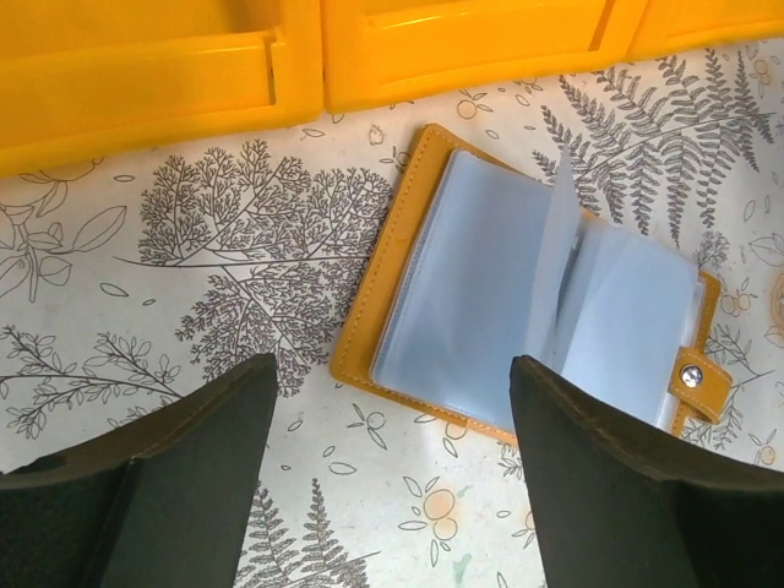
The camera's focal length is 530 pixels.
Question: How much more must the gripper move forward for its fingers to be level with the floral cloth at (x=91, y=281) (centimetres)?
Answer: Something like 3.1 cm.

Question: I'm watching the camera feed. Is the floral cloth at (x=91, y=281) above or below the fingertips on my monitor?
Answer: The floral cloth at (x=91, y=281) appears above the fingertips in the photo.

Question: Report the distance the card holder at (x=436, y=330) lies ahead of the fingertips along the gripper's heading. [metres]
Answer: 0.033 m more.

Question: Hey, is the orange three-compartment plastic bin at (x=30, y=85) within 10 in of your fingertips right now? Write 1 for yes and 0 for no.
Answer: 1

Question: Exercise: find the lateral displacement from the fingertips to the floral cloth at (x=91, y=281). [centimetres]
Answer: About 9.8 cm left.

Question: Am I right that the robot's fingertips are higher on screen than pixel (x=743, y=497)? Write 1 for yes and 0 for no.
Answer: 1.

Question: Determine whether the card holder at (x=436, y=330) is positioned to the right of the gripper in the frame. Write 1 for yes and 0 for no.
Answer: 1

